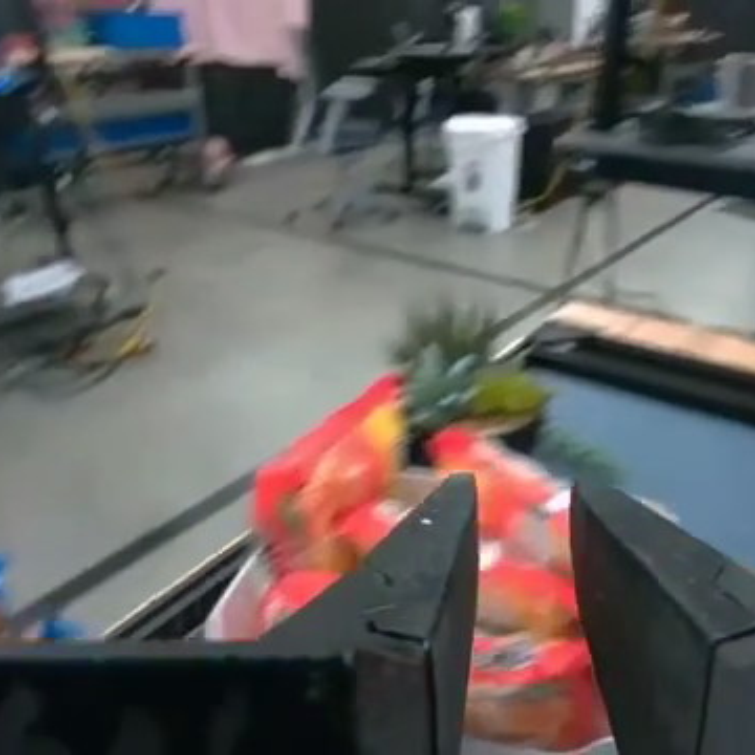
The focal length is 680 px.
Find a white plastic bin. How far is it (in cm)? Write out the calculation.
Position in the image: (483, 137)
Endpoints: (477, 227), (485, 116)
Apparent size = √((485 - 477)² + (227 - 116)²) = 111 px
True size ≈ 60.9 cm
Distance = focal length · true size / apparent size = 680 · 60.9 / 111 = 373.1 cm
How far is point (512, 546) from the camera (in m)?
0.290
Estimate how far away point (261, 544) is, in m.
0.282
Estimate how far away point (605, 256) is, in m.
3.546
